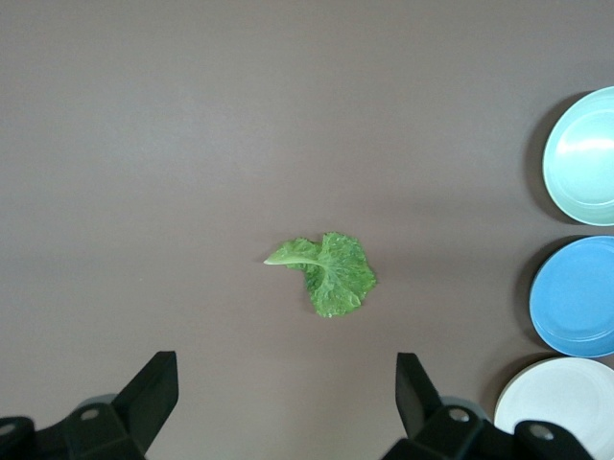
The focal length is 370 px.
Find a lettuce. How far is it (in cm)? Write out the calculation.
Pixel: (340, 278)
Endpoints: (297, 238), (361, 300)
Apparent span = √((361 − 297)² + (300 − 238)²) = 89 px
Actual span ≈ 14.2 cm
Depth = focal length × actual span ÷ apparent span = 370 × 14.2 ÷ 89 = 59.0 cm
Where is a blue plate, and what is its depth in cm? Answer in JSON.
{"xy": [572, 289], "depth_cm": 58.9}
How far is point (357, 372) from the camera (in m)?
0.629
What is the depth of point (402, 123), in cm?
55.3
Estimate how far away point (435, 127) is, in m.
0.553
